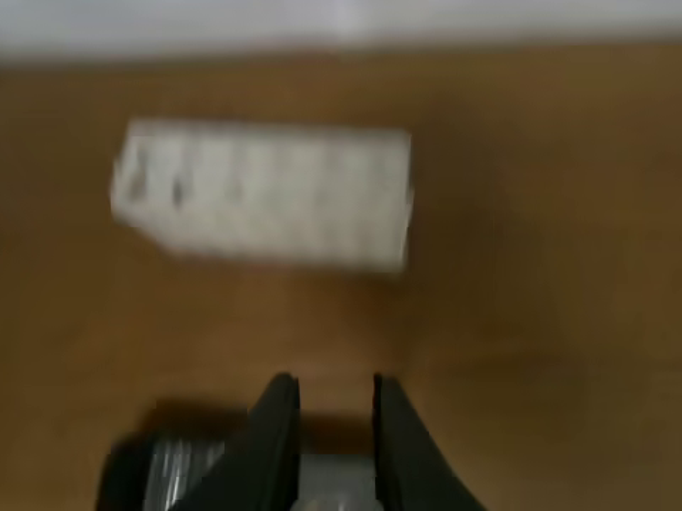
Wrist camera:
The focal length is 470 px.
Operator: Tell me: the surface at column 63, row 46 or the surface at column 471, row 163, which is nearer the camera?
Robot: the surface at column 471, row 163
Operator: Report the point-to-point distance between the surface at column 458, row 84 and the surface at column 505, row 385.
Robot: 242 millimetres
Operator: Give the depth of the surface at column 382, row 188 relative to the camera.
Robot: 267 millimetres
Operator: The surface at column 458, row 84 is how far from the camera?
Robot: 386 millimetres
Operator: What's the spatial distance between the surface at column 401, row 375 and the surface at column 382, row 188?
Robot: 133 millimetres
